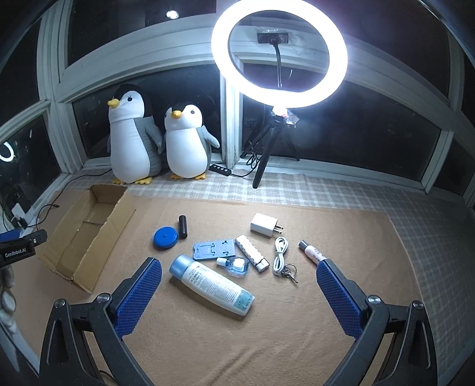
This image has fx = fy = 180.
**Which direction word would guide someone correctly about where the black cylinder at x=183, y=226 is relative to the white charger, left or right?**
left

**Left or right: which direction should I push the blue round case at x=165, y=237 to widen its gap from the photo's centre line?**
left

